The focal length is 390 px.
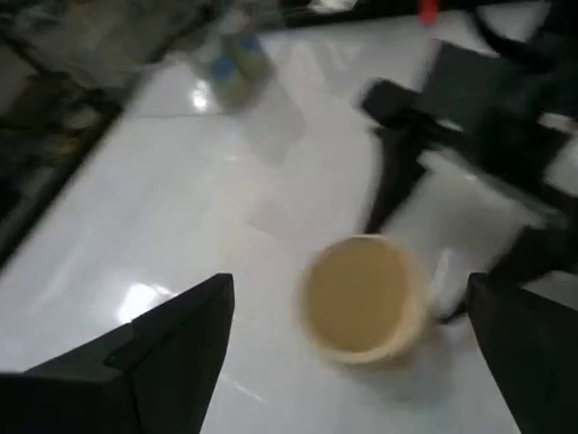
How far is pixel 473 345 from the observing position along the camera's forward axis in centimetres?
22.6

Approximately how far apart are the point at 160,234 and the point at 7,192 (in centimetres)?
257.1

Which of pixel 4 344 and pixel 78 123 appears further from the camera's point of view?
pixel 78 123

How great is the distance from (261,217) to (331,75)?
0.192 m

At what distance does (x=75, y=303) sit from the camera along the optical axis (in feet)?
1.336

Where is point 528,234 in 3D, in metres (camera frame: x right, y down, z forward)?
(0.117, 0.009, 0.182)

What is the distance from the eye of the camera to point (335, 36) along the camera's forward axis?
479 mm

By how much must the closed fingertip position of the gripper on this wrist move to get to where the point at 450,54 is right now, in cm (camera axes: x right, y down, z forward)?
(5.3, -9.1, 5.7)

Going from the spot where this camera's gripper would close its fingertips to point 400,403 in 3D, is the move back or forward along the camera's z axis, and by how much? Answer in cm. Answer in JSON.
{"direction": "forward", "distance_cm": 11.8}

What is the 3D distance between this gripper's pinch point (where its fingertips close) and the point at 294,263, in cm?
20.9

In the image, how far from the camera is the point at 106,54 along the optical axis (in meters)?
0.558

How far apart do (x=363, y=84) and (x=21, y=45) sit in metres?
3.536

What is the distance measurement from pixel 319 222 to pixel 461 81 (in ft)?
0.607

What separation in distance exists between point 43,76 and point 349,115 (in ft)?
11.900

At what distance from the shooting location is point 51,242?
492 millimetres

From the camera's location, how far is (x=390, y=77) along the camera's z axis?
15.53 inches

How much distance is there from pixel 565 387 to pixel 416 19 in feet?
1.485

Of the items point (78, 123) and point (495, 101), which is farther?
point (78, 123)

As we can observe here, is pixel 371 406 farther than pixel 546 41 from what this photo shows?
Yes

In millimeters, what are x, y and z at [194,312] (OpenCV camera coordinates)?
(-19, 20, 82)

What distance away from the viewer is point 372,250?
199 mm

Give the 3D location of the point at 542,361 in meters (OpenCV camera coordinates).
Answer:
(0.050, 0.028, 0.073)

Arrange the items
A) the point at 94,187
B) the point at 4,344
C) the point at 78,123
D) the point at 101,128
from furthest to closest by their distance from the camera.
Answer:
the point at 78,123
the point at 101,128
the point at 94,187
the point at 4,344

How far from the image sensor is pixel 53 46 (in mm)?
3614

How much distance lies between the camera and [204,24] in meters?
0.408

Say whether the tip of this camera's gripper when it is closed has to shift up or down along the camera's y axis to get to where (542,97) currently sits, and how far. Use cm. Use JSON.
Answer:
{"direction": "up", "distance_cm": 7.0}

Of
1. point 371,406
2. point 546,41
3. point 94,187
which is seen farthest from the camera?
point 94,187
